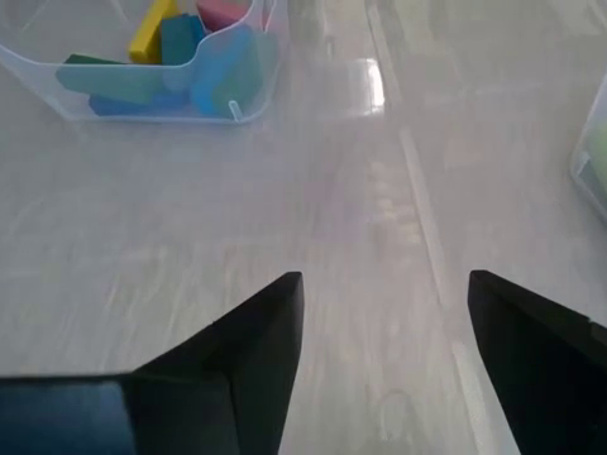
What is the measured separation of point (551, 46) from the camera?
0.32m

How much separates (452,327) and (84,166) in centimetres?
28.4

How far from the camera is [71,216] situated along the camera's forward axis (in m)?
0.30

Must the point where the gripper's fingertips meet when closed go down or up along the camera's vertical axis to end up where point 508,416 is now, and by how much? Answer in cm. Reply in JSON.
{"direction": "down", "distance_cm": 2.1}

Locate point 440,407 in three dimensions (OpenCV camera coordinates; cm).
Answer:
(6.9, 9.0, 19.9)

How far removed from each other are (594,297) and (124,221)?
0.29m

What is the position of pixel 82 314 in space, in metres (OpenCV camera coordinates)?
(-0.131, 0.052, 0.258)

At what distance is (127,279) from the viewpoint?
0.870ft

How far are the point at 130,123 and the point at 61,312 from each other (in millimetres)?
156

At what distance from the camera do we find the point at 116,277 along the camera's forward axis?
267mm

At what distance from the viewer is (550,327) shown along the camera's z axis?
0.223 ft

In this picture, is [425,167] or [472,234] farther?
[425,167]

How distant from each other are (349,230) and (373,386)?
9.4 centimetres

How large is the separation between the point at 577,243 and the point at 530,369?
0.20m

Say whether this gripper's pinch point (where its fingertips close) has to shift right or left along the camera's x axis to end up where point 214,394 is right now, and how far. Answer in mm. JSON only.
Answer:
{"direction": "left", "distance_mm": 33}

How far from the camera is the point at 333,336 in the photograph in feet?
0.74

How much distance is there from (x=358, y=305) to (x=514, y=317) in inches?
6.19

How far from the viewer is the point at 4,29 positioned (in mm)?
311

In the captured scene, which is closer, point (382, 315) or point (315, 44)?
point (382, 315)

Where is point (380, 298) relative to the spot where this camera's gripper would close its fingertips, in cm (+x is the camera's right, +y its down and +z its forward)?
(2.3, 2.2, 12.5)

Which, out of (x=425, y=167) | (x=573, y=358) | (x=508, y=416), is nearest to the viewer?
(x=573, y=358)

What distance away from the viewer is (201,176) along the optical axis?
0.30 m

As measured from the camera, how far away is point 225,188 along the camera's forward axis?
291mm

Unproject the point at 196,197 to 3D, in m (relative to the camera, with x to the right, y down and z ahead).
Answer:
(-0.072, -0.020, 0.291)

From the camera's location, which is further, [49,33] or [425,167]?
[49,33]

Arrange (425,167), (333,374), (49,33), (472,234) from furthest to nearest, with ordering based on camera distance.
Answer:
(49,33), (425,167), (472,234), (333,374)

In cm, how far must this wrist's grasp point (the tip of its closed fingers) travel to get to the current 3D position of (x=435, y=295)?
13.4
